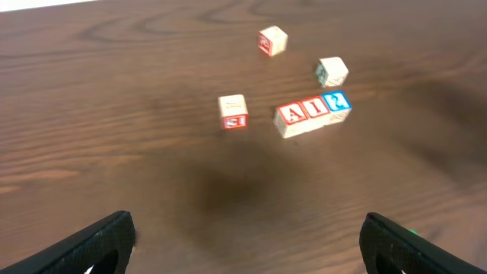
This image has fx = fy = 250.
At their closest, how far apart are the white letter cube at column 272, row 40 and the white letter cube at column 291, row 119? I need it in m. Roughly 0.116 metres
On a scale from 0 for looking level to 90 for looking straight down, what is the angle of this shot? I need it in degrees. Roughly 59 deg
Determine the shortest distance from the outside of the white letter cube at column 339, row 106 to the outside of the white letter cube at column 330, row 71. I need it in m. Roughly 0.030 metres
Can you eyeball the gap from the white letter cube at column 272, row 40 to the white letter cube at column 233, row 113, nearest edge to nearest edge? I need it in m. Roughly 0.114 metres
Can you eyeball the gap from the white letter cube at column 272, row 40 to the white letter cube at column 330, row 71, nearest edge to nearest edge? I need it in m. Roughly 0.065 metres
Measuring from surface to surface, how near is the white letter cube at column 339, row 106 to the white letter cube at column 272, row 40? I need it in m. Roughly 0.113 metres
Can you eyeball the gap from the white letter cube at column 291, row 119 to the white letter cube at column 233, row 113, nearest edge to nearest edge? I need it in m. Roughly 0.034 metres
